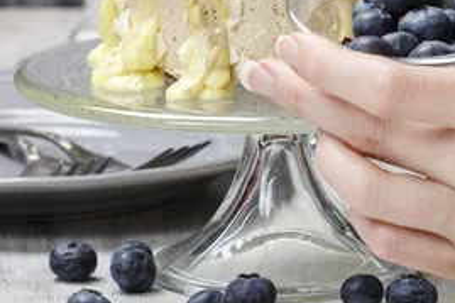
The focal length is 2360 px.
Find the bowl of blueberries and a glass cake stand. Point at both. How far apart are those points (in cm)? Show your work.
Bowl of blueberries: pixel (411, 7), depth ≈ 94.9 cm
Glass cake stand: pixel (256, 197), depth ≈ 106.6 cm
Gap in the image plane ≈ 11.2 cm
Depth gap = 106.6 − 94.9 = 11.7 cm
Total distance = √(gap in the image plane² + depth gap²) = √(11.2² + 11.7²) = 16.2 cm
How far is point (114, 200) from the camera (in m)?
1.09
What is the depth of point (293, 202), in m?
1.07
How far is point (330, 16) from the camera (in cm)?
97.2
